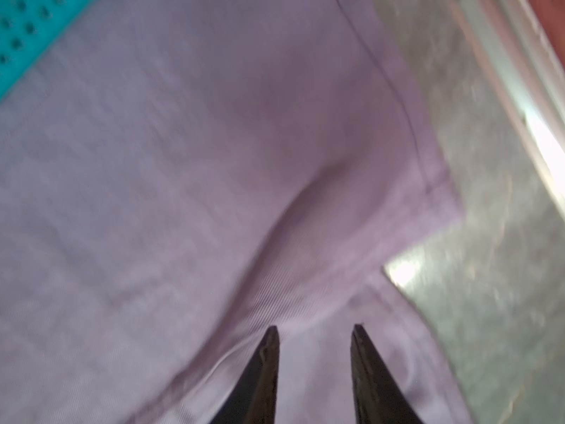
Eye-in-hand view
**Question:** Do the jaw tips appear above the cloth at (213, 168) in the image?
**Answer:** No.

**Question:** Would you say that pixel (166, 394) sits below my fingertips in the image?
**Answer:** Yes.

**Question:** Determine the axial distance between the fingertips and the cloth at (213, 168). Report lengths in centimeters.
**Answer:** Something like 8.0 cm.

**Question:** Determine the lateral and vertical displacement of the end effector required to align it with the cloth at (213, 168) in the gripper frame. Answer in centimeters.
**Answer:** It's 6.3 cm left and 4.2 cm up.

